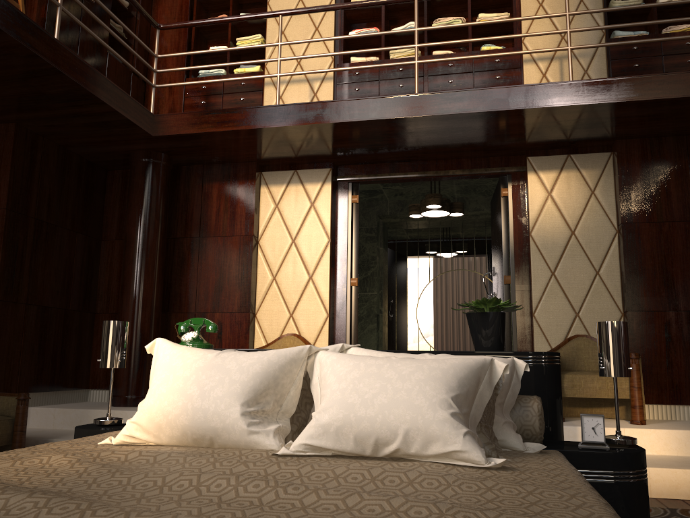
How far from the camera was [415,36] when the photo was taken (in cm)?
405

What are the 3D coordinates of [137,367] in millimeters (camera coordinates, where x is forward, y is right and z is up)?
(4349, -1513, -792)

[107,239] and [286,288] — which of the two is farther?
[107,239]

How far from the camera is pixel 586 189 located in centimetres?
432

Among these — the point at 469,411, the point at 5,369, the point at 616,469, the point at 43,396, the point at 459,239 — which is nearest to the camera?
the point at 469,411

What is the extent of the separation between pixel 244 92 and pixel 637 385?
3736mm

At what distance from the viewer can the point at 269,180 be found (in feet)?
16.0

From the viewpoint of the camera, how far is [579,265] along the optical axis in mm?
4241

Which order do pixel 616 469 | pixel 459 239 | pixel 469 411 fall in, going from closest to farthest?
pixel 469 411, pixel 616 469, pixel 459 239

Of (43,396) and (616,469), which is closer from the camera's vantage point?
(616,469)

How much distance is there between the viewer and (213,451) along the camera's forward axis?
1.49 metres

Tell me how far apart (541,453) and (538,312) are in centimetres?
276

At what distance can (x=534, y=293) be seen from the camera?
428 cm

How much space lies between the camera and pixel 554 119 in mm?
3921

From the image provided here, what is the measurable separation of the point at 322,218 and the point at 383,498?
12.5ft

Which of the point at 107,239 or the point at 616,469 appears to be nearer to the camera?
the point at 616,469

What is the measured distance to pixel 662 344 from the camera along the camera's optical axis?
156 inches

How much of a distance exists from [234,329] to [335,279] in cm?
88

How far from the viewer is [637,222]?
4119 millimetres

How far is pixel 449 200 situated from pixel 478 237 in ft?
3.70

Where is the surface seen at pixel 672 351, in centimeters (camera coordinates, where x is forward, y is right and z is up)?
(394, 216, -61)

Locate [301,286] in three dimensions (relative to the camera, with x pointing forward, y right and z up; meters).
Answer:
(4.65, -0.34, -0.21)

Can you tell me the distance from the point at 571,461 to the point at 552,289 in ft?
8.58
